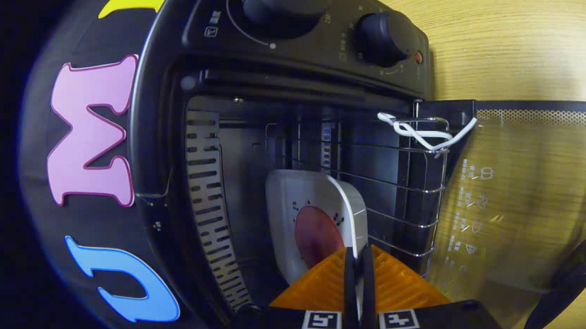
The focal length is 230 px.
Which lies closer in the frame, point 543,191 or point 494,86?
point 543,191

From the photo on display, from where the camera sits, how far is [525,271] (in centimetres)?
7.6

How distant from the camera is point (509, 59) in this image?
8.7 centimetres

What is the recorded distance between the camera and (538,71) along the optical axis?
0.068m

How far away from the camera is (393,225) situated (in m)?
0.148

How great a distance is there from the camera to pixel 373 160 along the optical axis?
0.525ft

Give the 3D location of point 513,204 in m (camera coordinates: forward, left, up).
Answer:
(0.094, -0.138, -0.035)

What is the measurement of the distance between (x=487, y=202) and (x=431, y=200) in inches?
1.73

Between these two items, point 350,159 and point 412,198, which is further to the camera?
point 350,159

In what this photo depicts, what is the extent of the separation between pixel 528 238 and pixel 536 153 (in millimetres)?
68

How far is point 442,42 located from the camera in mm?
132

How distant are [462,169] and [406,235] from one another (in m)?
0.068

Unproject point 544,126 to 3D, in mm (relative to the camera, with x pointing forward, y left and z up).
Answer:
(73, -152, 25)

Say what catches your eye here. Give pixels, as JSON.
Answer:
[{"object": "open oven", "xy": [299, 105]}, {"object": "dark red food", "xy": [317, 235]}, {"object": "light wooden table", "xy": [540, 20]}]

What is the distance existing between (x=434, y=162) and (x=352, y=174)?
70 mm

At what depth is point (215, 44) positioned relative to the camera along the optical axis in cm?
7.1

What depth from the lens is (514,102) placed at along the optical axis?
9.0cm
